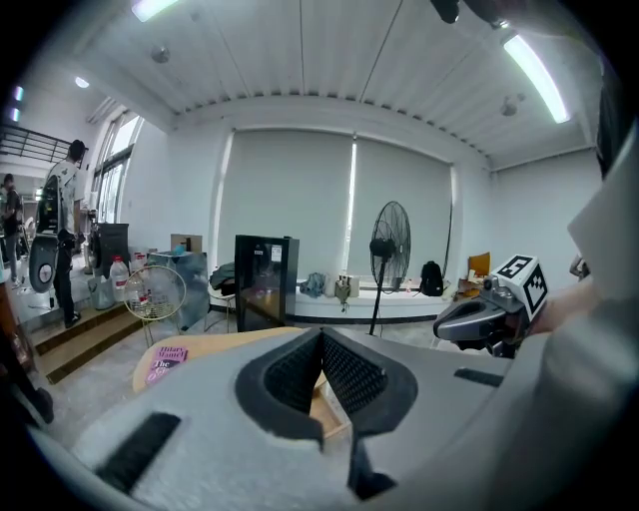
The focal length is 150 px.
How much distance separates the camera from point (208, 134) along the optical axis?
150.3 centimetres

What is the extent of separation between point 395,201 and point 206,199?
2561 millimetres

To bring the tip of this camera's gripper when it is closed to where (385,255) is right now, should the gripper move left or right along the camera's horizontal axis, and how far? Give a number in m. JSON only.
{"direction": "right", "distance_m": 0.576}

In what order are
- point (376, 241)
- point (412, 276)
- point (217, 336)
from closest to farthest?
point (217, 336), point (376, 241), point (412, 276)

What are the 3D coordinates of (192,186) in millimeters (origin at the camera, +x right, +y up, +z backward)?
(-1706, 912, -1574)

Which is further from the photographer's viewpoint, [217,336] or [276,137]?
[276,137]

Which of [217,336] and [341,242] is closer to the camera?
[217,336]

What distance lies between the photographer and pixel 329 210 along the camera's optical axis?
75.82 inches

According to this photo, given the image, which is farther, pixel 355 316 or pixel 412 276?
pixel 412 276

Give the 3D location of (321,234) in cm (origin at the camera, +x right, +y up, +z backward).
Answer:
(4.0, 25.8, -195.9)

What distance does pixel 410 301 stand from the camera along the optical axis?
1868mm

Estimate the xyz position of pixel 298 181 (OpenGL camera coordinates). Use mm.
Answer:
(-274, 954, -1857)

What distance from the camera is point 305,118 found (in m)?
1.610

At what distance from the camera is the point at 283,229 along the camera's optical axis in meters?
1.919

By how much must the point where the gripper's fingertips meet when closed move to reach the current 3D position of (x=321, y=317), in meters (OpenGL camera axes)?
(0.030, -0.764, -1.715)

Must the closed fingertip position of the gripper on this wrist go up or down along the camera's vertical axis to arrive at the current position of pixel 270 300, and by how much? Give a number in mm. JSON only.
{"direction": "down", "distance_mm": 276}

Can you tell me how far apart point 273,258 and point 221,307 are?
1.459m

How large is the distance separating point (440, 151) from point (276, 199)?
2645mm

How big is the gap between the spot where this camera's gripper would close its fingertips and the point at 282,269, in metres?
0.893

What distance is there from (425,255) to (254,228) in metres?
2.544

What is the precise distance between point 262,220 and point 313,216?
2.203 feet

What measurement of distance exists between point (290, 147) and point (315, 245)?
140.0 cm

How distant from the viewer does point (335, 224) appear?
195.2 centimetres

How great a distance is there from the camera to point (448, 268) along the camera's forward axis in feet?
6.640

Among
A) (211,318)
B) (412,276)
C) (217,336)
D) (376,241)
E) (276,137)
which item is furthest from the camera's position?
(412,276)

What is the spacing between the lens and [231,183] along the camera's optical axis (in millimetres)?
1798

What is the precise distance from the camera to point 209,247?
66.72 inches
